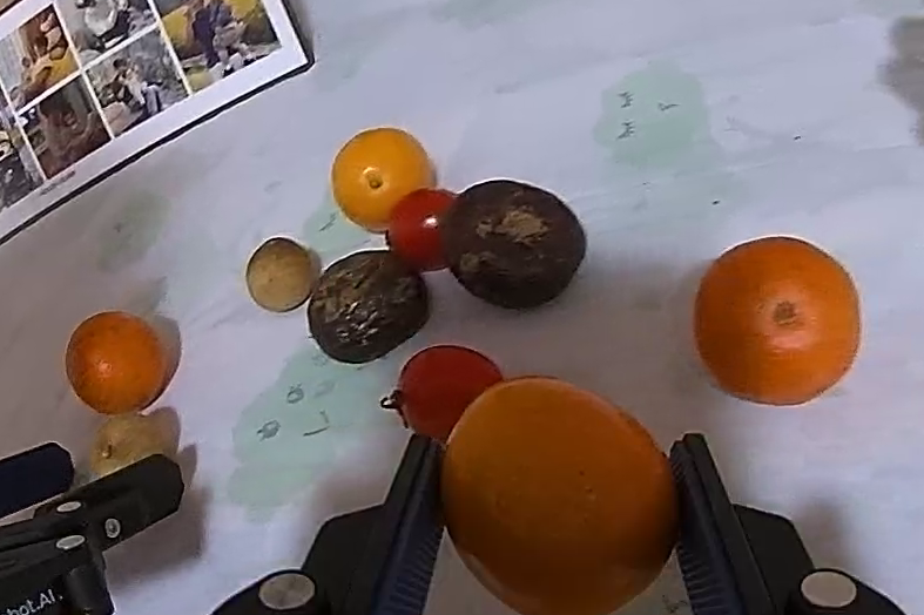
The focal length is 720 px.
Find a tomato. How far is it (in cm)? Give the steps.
Location: (444, 377)
Endpoints: (406, 422), (473, 350)
Size in the image = √((473 − 406)² + (422 − 350)²) = 98 px
Real size ≈ 2.5 cm
Distance from the camera = focal length × real size / size in the image = 720 × 2.5 / 98 = 18.4 cm
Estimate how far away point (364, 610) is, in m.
0.075
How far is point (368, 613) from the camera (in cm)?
7.5
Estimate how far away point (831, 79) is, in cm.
26.0
